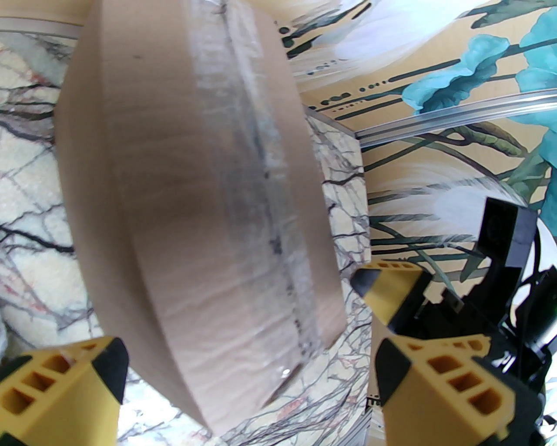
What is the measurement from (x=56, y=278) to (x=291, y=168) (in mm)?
211

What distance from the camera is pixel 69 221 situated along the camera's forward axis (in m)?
0.20

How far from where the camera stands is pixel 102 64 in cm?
9.4

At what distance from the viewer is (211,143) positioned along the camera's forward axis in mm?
122

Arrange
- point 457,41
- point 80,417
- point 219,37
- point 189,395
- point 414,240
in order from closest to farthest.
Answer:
point 80,417 → point 189,395 → point 219,37 → point 457,41 → point 414,240

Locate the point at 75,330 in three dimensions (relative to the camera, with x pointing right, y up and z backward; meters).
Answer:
(-0.157, -0.103, -0.205)

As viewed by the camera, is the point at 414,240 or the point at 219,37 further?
the point at 414,240

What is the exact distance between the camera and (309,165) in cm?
17.5

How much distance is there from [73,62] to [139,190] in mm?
111

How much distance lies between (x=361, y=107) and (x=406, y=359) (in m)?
0.56

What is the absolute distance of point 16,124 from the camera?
0.592 feet

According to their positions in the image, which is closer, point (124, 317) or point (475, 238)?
point (124, 317)

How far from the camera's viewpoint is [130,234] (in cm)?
9.9

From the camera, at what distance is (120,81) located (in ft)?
0.32

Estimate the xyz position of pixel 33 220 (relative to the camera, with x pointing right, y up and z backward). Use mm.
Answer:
(-186, -5, -192)

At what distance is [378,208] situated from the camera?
662 mm

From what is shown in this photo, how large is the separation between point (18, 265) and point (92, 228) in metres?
0.12
